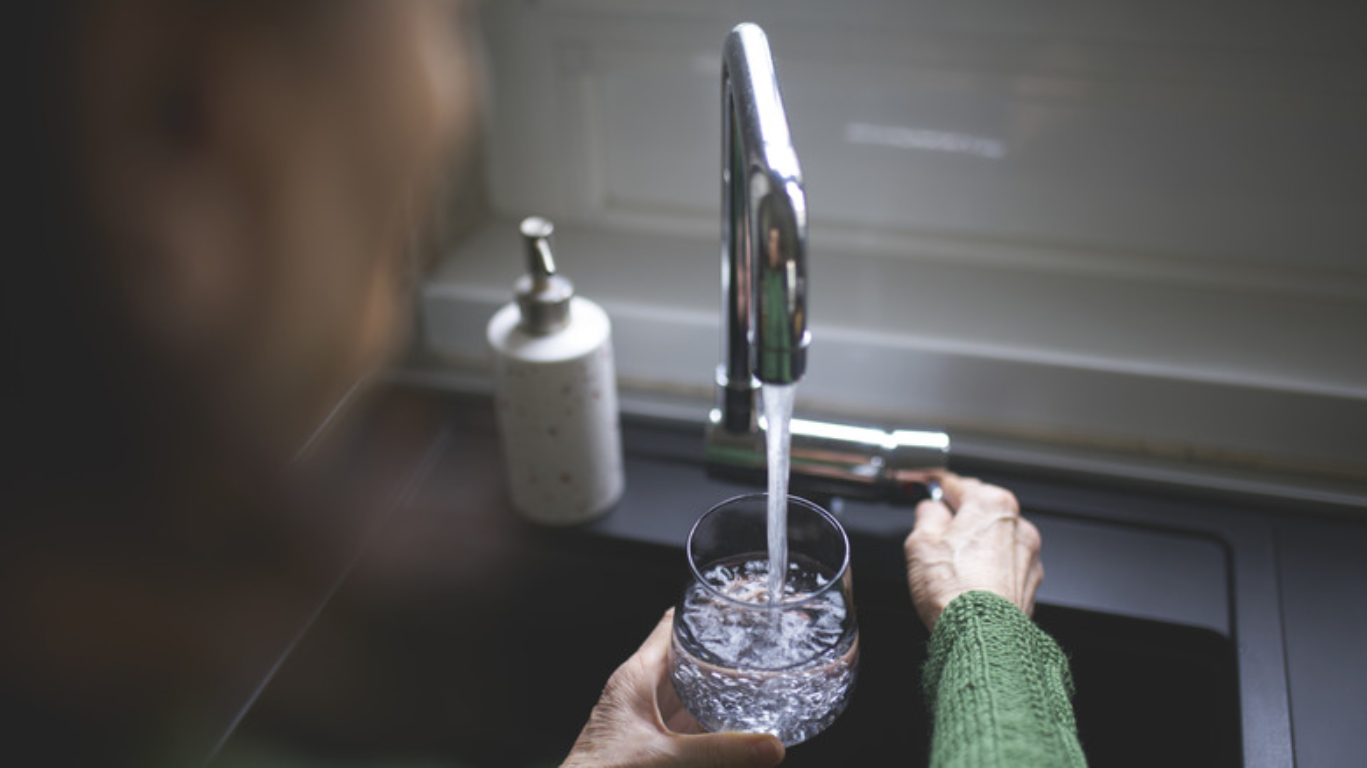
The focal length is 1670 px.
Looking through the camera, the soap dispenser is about 34.2 in away.
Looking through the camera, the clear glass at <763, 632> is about 29.1 in away.
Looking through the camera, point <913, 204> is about 40.0 in away.
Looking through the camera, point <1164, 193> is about 38.3 in away.
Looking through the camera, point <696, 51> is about 39.0 in away.
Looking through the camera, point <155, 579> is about 30.4 in away.
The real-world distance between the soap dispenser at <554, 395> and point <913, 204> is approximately 11.0 in.
